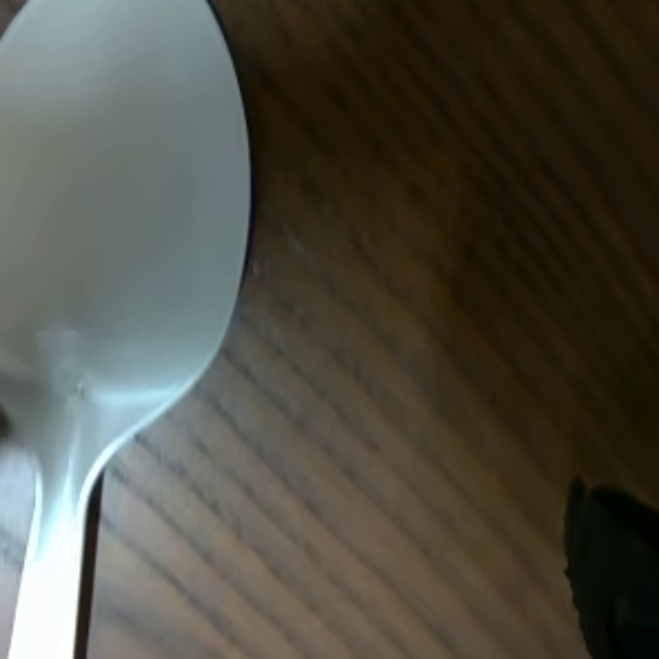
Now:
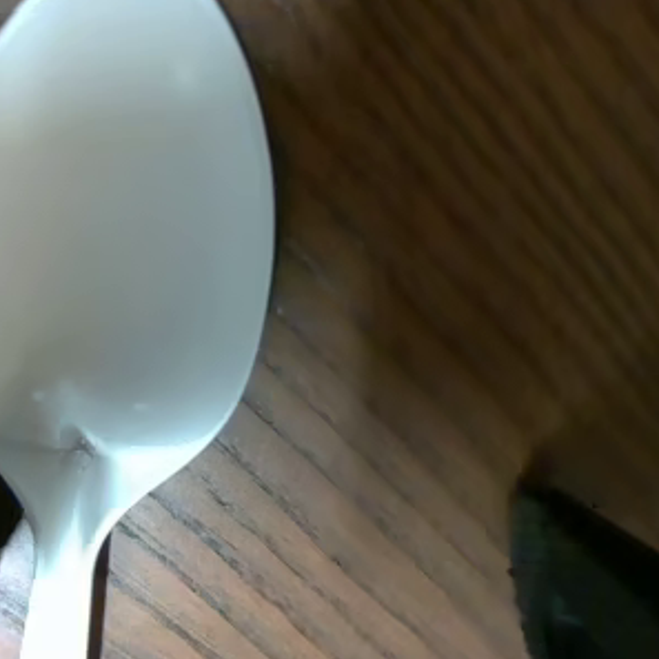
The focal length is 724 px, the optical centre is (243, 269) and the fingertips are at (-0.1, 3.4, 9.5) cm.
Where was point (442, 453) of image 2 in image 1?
[403, 404]
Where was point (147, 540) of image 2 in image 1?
[136, 482]
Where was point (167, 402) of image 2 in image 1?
[151, 349]
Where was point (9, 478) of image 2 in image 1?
[13, 418]
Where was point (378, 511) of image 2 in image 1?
[346, 460]
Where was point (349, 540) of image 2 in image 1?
[320, 485]
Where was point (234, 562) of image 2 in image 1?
[215, 508]
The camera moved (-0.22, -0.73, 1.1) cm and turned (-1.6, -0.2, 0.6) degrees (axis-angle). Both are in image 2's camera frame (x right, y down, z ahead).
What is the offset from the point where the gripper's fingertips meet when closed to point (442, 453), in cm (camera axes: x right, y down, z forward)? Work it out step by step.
In image 1: (403, 404)
Lens distortion: small
Without the rotation = (403, 404) rotated by (1.6, 0.2, -0.6) degrees = (406, 382)
Disparity in y = 382 − 453 = -71 px
Pixels from centre = 382 − 269 = 113 px
Depth = (focal length × move down − pixels from centre × move ahead) ÷ disparity = (724 × (-0.73) − 113 × 1.1) ÷ (-71) = (-528.52 − 124.3) ÷ (-71) = -652.82 ÷ (-71) = 9.2 cm
Right of the camera = (x − centre x) × depth ÷ focal length = (442 − 243) × 9.2 ÷ 724 = 2.5 cm
Down from the camera = (y − centre y) × depth ÷ focal length = (453 − 269) × 9.2 ÷ 724 = 2.3 cm
From the fingertips = (right, down, depth) − fingertips = (2.5, 2.3, 9.2) − (-0.1, 3.4, 9.5) = (2.6, -1.1, -0.3) cm
Between the fingers? maybe
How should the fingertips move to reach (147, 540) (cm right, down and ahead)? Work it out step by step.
In image 1: (136, 482)
Lens distortion: small
Without the rotation = (136, 482) rotated by (1.6, 0.2, -0.6) degrees = (142, 461)
Disparity in y = 461 − 540 = -79 px
Pixels from centre = 461 − 269 = 192 px
Depth = (focal length × move down − pixels from centre × move ahead) ÷ disparity = (724 × (-0.73) − 192 × 1.1) ÷ (-79) = (-528.52 − 211.2) ÷ (-79) = -739.72 ÷ (-79) = 9.4 cm
Right of the camera = (x − centre x) × depth ÷ focal length = (147 − 243) × 9.4 ÷ 724 = -1.2 cm
Down from the camera = (y − centre y) × depth ÷ focal length = (540 − 269) × 9.4 ÷ 724 = 3.5 cm
From the fingertips = (right, down, depth) − fingertips = (-1.2, 3.5, 9.4) − (-0.1, 3.4, 9.5) = (-1.1, 0.1, -0.1) cm
Between the fingers? yes
